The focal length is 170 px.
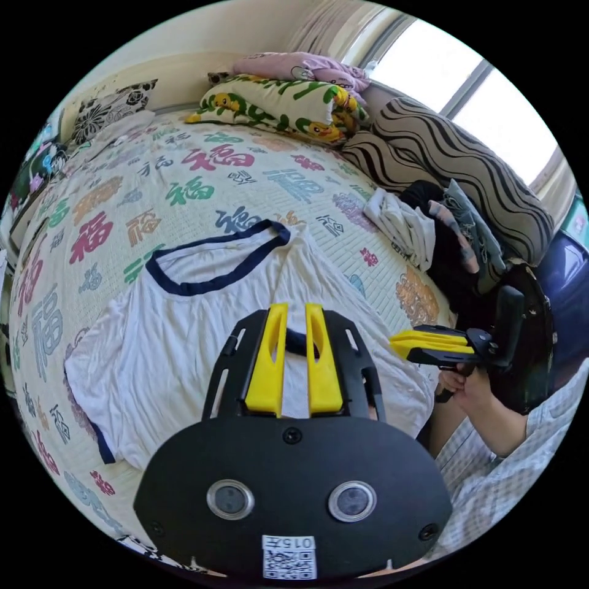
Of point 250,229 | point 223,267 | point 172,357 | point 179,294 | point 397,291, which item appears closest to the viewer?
point 172,357

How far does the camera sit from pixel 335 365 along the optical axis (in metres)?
0.075

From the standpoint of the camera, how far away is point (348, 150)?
28.42 inches

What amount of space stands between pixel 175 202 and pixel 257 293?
0.288m

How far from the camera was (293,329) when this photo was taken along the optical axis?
0.254m

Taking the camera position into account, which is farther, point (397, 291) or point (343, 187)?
point (343, 187)

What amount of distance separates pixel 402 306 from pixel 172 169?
72.5 cm

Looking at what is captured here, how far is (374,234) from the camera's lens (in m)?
0.456

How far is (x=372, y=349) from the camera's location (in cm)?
29.4

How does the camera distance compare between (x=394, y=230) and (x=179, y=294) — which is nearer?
(x=179, y=294)

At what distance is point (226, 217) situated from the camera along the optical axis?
0.306 metres

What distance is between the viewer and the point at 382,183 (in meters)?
0.708

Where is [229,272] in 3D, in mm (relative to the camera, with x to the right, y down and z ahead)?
(-109, -44, 261)

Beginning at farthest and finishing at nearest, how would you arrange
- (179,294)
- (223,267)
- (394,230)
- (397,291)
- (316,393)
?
(394,230) > (397,291) > (223,267) > (179,294) > (316,393)

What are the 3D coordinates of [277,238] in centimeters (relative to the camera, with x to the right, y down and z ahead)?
(-3.6, -10.9, 29.5)

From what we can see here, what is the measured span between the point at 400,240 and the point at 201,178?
597mm

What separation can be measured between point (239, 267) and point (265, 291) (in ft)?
0.195

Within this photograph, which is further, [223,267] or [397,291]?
[397,291]

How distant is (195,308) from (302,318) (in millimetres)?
164

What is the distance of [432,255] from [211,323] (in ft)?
2.132

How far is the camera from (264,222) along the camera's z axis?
316 millimetres

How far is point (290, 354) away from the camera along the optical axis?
243 millimetres

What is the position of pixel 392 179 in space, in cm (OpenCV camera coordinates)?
(48.6, -61.3, 66.6)
